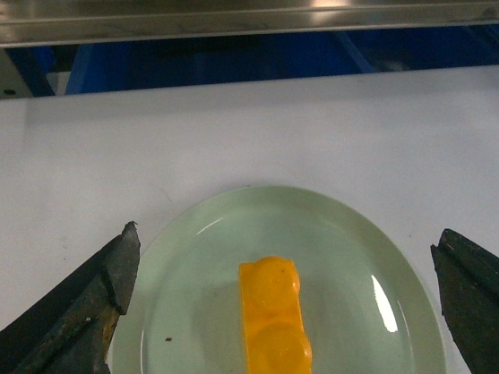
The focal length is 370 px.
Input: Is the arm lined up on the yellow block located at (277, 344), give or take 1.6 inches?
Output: no
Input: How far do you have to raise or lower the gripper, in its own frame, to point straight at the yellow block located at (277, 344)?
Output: down by 3.2 inches
